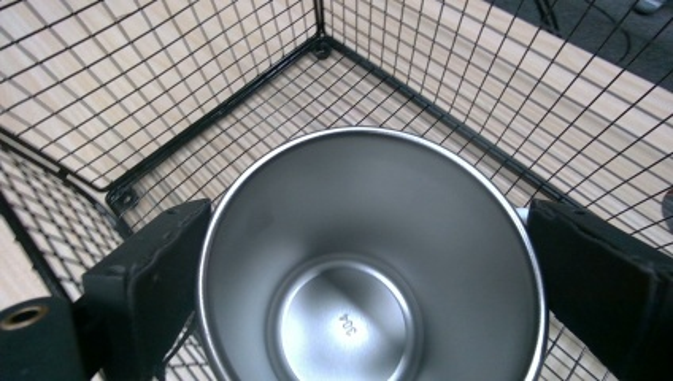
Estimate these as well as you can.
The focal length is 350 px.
**i need the depth for the spot at x=565, y=157
A: 5.1 inches
B: 8.9 inches
C: 15.4 inches
D: 2.9 inches**
B

**The spot at x=96, y=191: how much farther than the spot at x=591, y=359?
A: 0.6 inches
B: 1.5 inches
C: 0.9 inches**
B

**Camera-to-spot at x=142, y=75 range?
A: 25.1 inches
B: 16.4 inches
C: 10.7 inches
D: 7.0 inches**
C

**Where along the depth axis is the spot at x=410, y=62, counting from the camera?
A: 5.2 inches
B: 9.5 inches**
B

**Give the 3D distance separating the spot at x=96, y=191 and the spot at x=565, y=157.
A: 1.8 inches
B: 3.4 inches
C: 11.9 inches
D: 6.3 inches**
C

**If I'm looking through this camera, how far away is the spot at x=538, y=121?
A: 16.2 inches
B: 9.3 inches**
B

